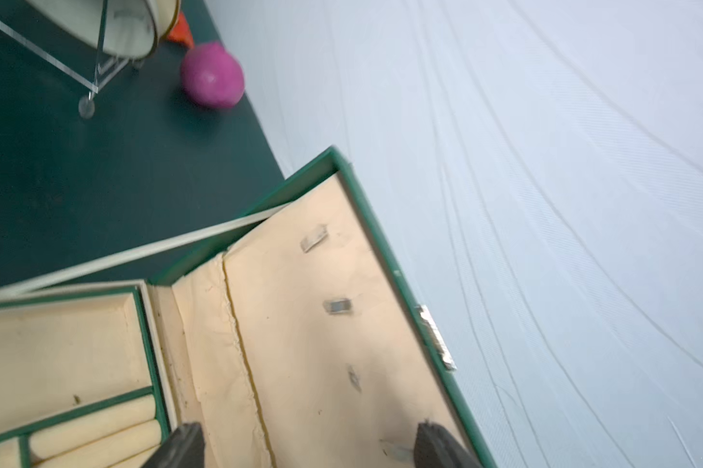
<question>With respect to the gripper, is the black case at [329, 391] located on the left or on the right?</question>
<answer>I'd need a view that shows the black case, and this one doesn't.</answer>
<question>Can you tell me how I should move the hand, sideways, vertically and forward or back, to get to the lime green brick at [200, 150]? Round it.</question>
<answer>I'd need a view that shows the lime green brick, and this one doesn't.</answer>
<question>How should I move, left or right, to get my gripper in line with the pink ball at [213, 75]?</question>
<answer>My answer: left.</answer>
